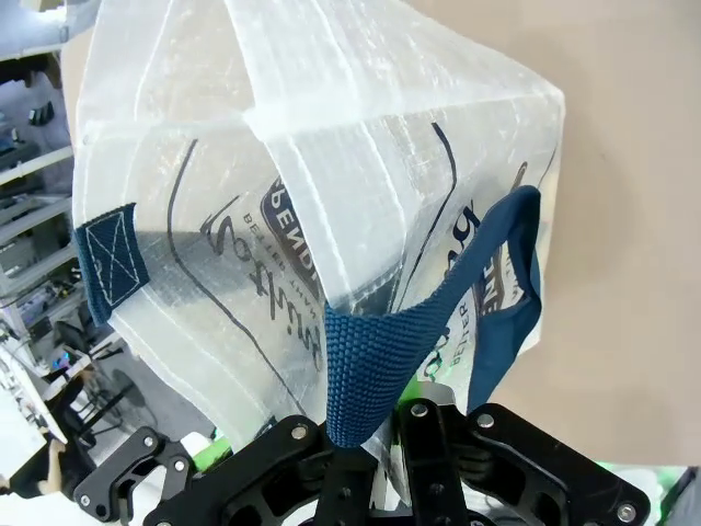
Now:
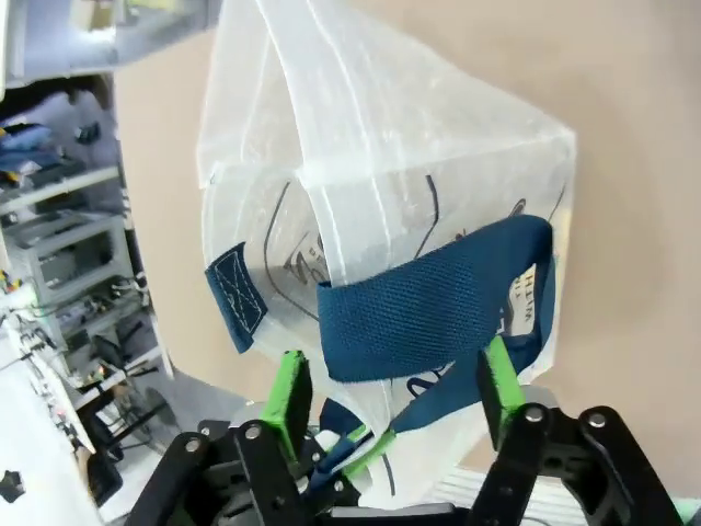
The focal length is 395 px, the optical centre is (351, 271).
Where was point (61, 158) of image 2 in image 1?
[15, 142]
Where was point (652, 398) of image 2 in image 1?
[637, 370]
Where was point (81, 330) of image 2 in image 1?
[43, 317]
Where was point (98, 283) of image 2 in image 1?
[57, 267]
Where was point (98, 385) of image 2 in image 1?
[63, 372]
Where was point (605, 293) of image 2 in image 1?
[589, 262]
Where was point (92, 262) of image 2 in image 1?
[51, 246]
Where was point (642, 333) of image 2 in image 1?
[628, 304]
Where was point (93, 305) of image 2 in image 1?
[54, 290]
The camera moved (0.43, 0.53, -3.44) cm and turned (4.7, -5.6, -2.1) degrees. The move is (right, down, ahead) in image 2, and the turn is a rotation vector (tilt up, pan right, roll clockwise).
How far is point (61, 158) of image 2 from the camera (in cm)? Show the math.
Match in image 1: (15, 142)
Lens distortion: too large to triangulate
Depth ≈ 223.8 cm
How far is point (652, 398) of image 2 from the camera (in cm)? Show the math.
Match in image 1: (637, 370)
Lens distortion: too large to triangulate
Depth ≈ 34.4 cm
